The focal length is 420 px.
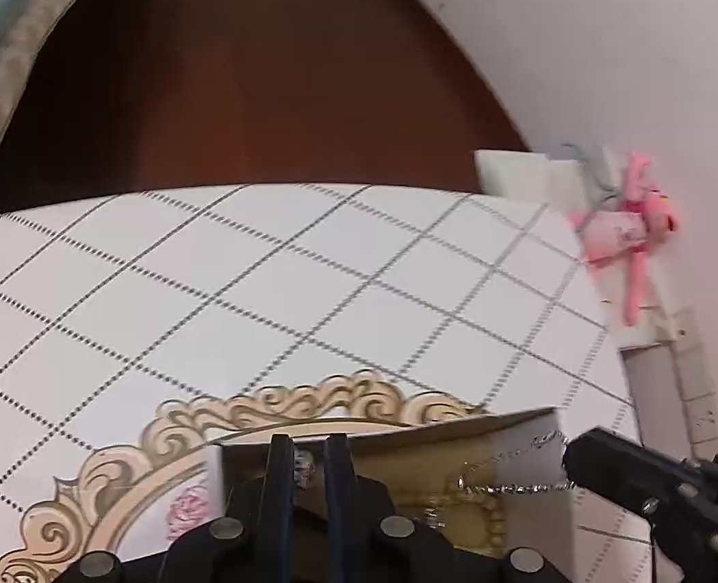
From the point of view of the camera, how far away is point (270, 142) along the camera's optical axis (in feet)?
2.988

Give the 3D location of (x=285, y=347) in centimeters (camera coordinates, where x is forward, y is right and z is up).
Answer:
(24.8, -4.4, -3.3)

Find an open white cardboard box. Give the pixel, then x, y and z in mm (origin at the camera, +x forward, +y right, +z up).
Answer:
[541,430], at (210, 104, -74)

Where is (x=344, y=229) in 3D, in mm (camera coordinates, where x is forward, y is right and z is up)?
(298, -10, 44)

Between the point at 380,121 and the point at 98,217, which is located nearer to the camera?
the point at 98,217

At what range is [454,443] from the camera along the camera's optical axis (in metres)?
0.247

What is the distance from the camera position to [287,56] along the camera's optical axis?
3.567 ft

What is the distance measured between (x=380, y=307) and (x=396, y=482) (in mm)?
113

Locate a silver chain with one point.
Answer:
(523,471)

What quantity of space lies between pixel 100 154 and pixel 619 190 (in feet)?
3.590

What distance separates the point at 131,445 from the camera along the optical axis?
0.197 meters

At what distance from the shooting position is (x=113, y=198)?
261 mm

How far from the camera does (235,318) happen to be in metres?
0.248

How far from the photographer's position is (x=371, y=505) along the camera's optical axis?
8.4 centimetres

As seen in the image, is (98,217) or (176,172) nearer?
(98,217)

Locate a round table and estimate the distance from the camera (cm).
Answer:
(164, 310), 23.7 cm

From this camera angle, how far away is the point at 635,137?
0.699 meters

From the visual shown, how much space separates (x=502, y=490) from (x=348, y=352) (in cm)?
13.5

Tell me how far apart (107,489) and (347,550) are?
0.607 ft

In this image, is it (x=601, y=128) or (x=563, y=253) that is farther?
(x=601, y=128)
